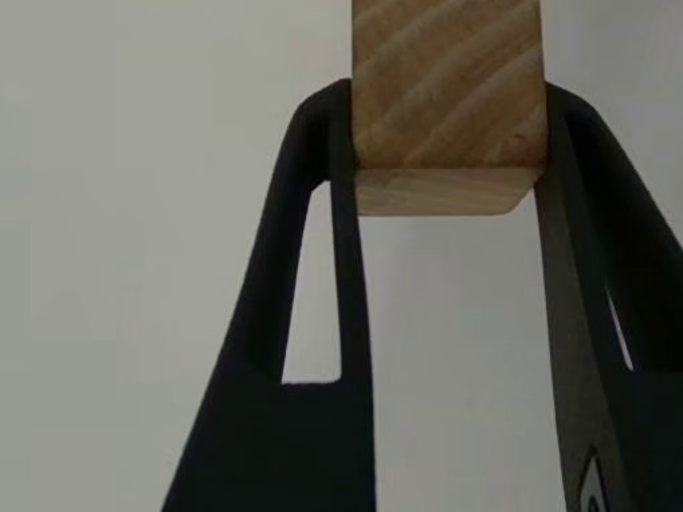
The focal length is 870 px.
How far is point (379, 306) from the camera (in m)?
0.338
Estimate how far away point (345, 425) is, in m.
0.077
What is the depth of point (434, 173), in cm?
11.6
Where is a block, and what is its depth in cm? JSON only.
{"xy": [448, 81], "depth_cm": 11.5}
